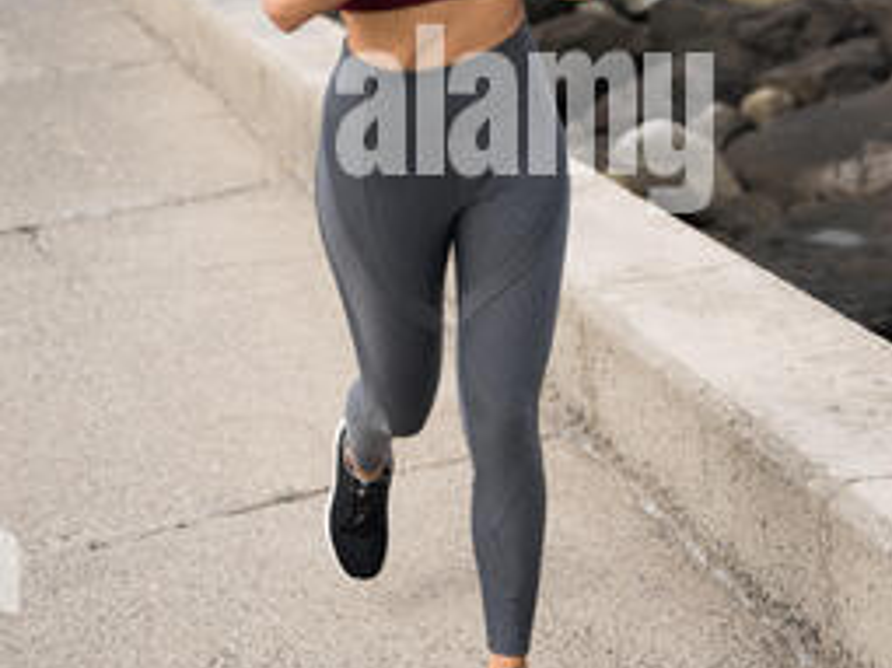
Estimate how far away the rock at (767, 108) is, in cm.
762.9
